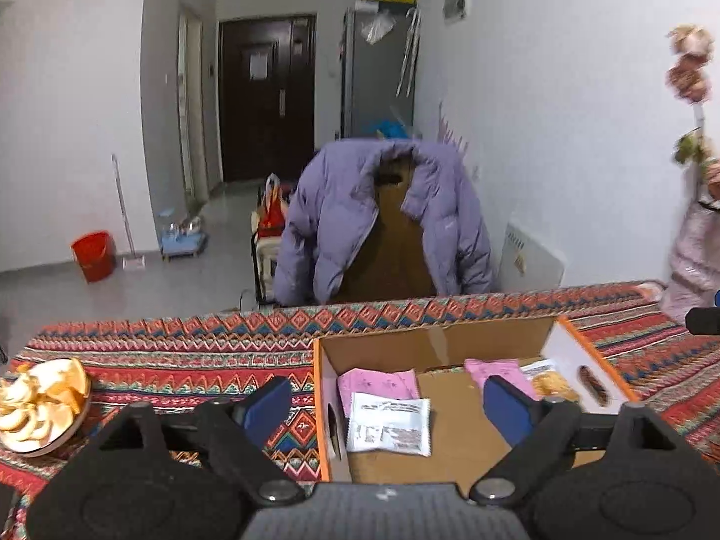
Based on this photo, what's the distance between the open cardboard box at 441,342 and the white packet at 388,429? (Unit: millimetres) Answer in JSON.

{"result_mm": 139}

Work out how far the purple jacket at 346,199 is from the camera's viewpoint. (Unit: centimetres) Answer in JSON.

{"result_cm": 110.5}

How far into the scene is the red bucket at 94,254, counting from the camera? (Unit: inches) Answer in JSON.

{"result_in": 79.9}

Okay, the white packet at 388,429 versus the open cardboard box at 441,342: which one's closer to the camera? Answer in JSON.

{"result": "white packet"}

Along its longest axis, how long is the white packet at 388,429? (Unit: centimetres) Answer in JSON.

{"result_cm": 8.4}

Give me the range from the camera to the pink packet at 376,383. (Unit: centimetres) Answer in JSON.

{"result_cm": 42.0}

